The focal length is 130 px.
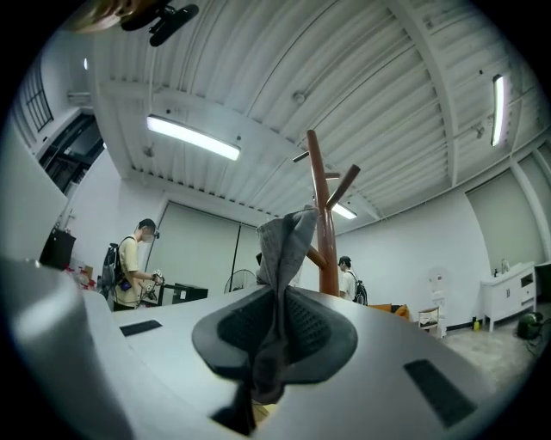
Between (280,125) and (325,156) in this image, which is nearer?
(280,125)

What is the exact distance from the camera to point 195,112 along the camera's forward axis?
1.438m

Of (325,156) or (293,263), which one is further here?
(325,156)

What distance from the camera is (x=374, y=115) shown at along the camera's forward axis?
130.4cm

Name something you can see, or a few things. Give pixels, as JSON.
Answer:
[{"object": "grey fabric", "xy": [280, 250]}]

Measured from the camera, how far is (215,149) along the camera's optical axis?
1641 mm

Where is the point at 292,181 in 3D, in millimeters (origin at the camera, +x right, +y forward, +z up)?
(343, 2792, 858)

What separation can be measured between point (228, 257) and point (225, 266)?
27.5 centimetres

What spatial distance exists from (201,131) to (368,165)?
2.897 m

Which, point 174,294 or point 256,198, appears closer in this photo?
point 174,294

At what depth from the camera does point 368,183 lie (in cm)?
253.3

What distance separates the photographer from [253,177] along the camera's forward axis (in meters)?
2.763

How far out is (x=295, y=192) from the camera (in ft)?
10.238

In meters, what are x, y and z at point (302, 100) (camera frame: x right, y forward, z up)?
(0.325, 1.274, 1.515)

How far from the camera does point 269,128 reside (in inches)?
69.06

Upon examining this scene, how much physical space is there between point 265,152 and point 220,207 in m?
2.114

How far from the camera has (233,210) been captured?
12.120ft

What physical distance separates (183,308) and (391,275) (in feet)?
14.542
